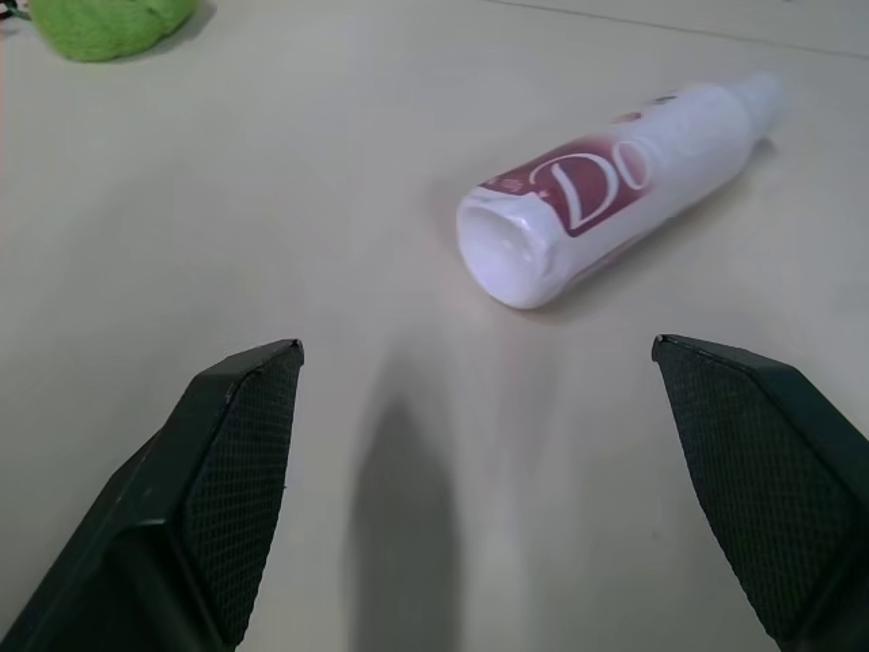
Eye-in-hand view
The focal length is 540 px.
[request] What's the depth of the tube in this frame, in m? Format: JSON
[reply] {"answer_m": 0.142}
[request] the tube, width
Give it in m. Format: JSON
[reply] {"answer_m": 0.031}
